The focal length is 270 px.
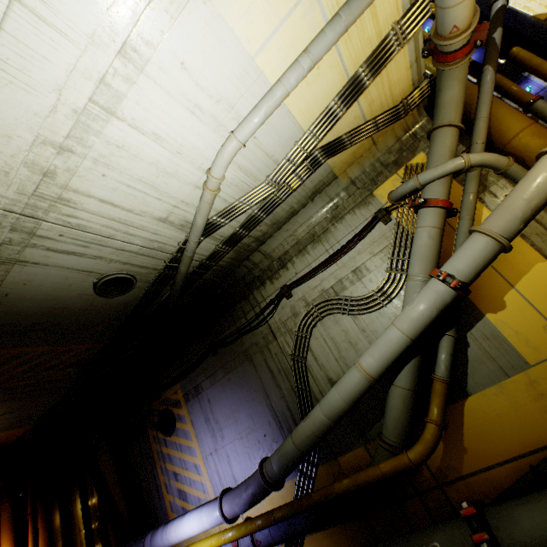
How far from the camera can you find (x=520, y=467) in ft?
14.8

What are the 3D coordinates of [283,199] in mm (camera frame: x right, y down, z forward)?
(223, -1674, 6191)

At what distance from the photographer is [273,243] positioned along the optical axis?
7.58 m

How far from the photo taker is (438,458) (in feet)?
16.7

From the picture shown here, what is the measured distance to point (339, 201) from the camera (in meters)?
6.94

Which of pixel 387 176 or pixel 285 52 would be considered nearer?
pixel 285 52

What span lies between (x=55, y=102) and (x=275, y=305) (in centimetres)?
568

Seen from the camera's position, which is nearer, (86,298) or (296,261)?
(86,298)

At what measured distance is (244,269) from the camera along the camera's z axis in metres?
7.99

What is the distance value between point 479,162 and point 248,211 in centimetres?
447

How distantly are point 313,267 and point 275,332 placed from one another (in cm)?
201

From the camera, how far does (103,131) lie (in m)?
3.58

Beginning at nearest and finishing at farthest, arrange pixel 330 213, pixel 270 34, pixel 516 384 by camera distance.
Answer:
pixel 270 34 → pixel 516 384 → pixel 330 213

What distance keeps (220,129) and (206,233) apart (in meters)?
2.24

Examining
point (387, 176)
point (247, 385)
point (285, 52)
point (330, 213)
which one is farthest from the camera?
point (247, 385)

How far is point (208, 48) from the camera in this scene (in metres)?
3.38

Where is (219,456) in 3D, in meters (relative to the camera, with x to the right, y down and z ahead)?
(-1.51, 5.12, 7.63)

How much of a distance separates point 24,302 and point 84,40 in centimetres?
477

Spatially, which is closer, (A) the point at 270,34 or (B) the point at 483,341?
(A) the point at 270,34

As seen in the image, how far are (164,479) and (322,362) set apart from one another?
6609 millimetres

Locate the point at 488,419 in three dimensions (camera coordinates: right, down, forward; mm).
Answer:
(3782, 2564, 4812)

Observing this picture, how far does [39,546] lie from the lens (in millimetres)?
9430

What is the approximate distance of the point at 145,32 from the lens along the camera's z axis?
3.00 metres
